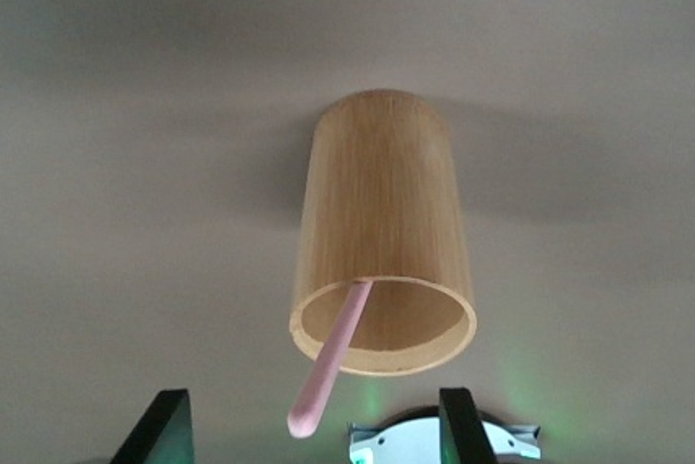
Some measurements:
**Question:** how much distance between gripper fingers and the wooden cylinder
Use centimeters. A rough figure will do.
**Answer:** About 14 cm

